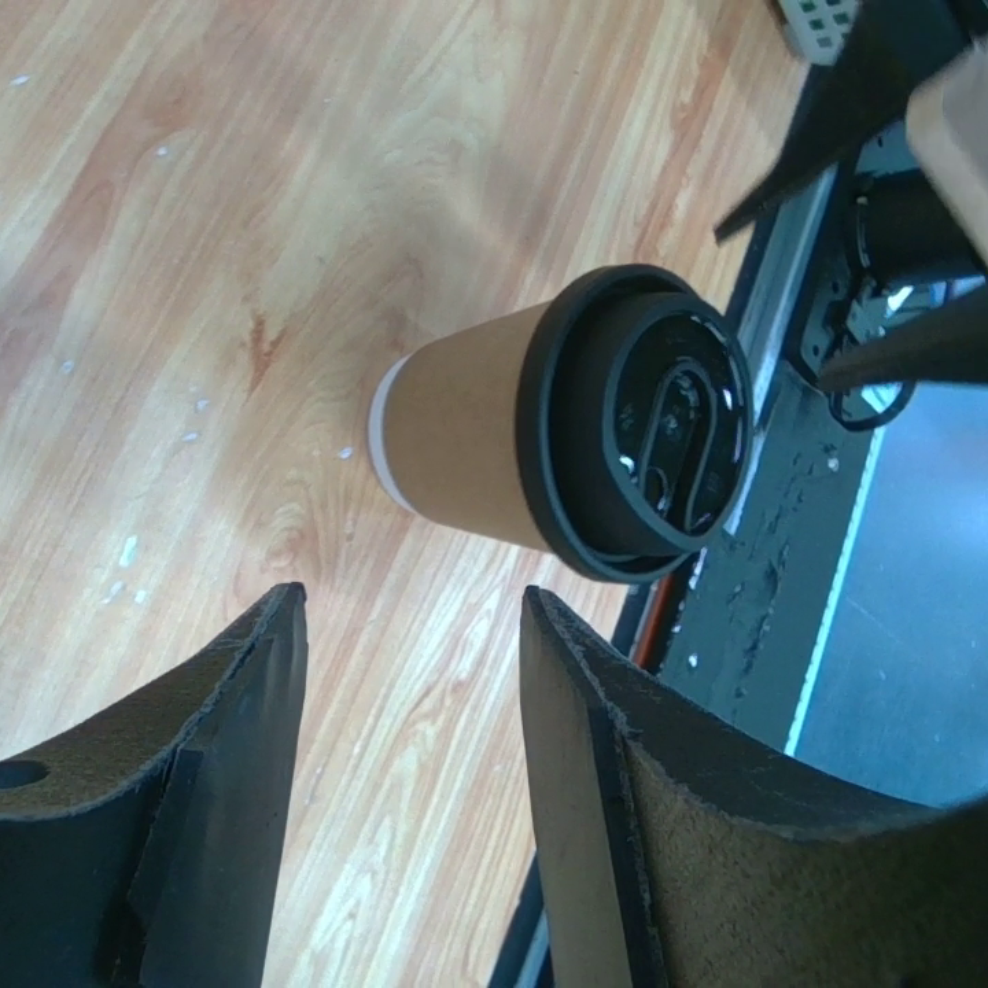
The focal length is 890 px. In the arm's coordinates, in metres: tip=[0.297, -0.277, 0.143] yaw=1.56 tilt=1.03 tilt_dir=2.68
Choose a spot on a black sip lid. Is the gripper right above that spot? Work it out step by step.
Black sip lid: pixel (631, 423)
Spot straight below the gripper: (139, 568)
Gap right in the picture ≈ 0.093 m
Gap up in the picture ≈ 0.041 m
Picture right, in the arm's axes = (cos(yaw), sin(yaw)) = (cos(1.56), sin(1.56)) = (0.011, 1.000)
Picture up, in the arm's axes = (-sin(yaw), cos(yaw)) = (-1.000, 0.011)
Move = gap right · picture right + gap up · picture up = 0.093 · (0.011, 1.000) + 0.041 · (-1.000, 0.011) = (-0.040, 0.093) m
Goal = tip + move = (0.297, -0.277) + (-0.040, 0.093) = (0.257, -0.184) m
Distance to move = √((-0.040)² + 0.093²) = 0.101 m
Lined up (within 0.02 m)? 0.101 ≥ 0.02, so no
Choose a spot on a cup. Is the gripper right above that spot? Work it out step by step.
Cup: pixel (559, 423)
Spot straight below the gripper: (139, 568)
Gap right in the picture ≈ 0.075 m
Gap up in the picture ≈ 0.040 m
Picture right, in the arm's axes = (cos(yaw), sin(yaw)) = (cos(1.56), sin(1.56)) = (0.011, 1.000)
Picture up, in the arm's axes = (-sin(yaw), cos(yaw)) = (-1.000, 0.011)
Move = gap right · picture right + gap up · picture up = 0.075 · (0.011, 1.000) + 0.040 · (-1.000, 0.011) = (-0.039, 0.075) m
Goal = tip + move = (0.297, -0.277) + (-0.039, 0.075) = (0.258, -0.202) m
Distance to move = √((-0.039)² + 0.075²) = 0.085 m
Lined up (within 0.02 m)? 0.085 ≥ 0.02, so no
